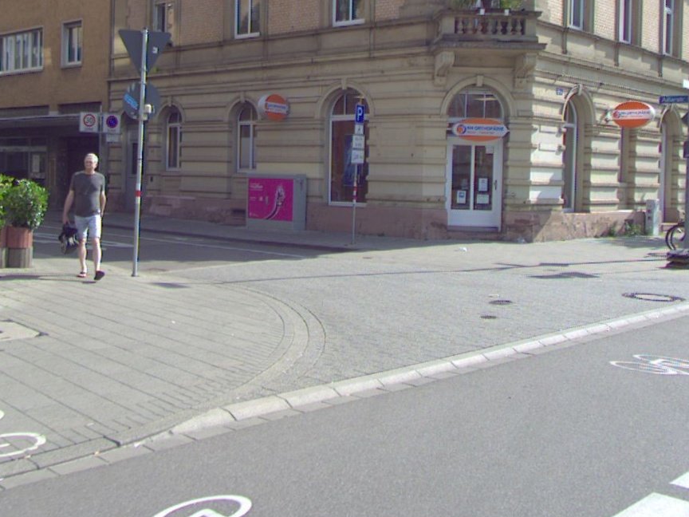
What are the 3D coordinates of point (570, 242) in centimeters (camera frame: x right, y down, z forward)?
(523, -41, 1981)

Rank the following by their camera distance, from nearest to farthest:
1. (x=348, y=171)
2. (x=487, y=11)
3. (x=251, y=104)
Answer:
(x=487, y=11), (x=348, y=171), (x=251, y=104)

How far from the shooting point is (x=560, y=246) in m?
18.8

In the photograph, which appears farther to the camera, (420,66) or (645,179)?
(645,179)

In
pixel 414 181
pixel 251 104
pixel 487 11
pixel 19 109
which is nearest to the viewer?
pixel 487 11

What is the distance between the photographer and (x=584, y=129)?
22443mm

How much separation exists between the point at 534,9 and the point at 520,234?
16.8ft

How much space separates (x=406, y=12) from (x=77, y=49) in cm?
1321

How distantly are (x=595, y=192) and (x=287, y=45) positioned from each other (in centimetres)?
914

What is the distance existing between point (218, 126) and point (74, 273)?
1259 cm

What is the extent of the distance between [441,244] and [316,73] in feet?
19.6

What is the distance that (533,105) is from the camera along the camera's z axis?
784 inches

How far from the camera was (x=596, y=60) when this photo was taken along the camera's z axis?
21739mm

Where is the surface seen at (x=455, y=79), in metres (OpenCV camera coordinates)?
(2.66, -4.21, 19.60)

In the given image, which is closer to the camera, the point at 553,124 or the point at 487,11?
the point at 487,11

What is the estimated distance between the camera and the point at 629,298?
36.7ft

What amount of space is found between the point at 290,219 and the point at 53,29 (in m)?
13.0

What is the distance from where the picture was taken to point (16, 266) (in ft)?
37.8

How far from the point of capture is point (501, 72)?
777 inches

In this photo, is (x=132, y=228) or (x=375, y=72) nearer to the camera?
(x=375, y=72)

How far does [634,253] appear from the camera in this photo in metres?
18.0

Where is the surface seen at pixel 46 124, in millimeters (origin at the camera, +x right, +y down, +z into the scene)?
(-10915, -4667, 27641)

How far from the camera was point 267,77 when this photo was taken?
22.1 meters
